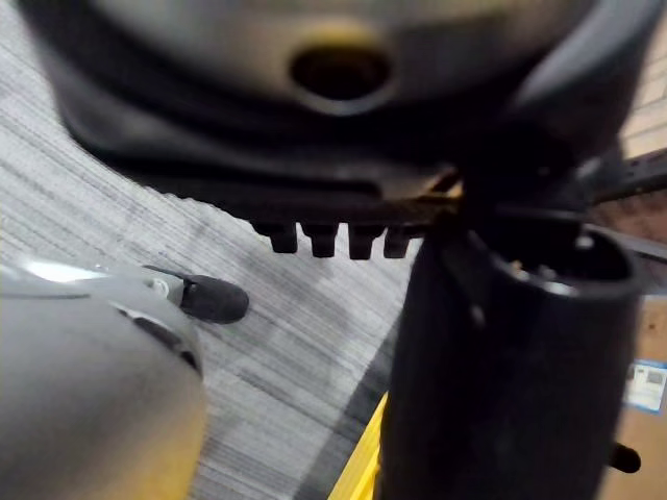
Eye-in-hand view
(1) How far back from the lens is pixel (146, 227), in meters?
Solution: Roughly 0.518m.
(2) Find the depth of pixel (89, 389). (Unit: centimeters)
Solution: It's 6.6cm away.
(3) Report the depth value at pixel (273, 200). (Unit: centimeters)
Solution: Somewhere near 6.5cm.
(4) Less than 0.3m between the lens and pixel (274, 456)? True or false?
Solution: false
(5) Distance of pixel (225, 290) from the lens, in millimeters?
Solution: Roughly 511mm.
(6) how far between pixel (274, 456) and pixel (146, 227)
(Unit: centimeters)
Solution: Straight line: 47.3cm.
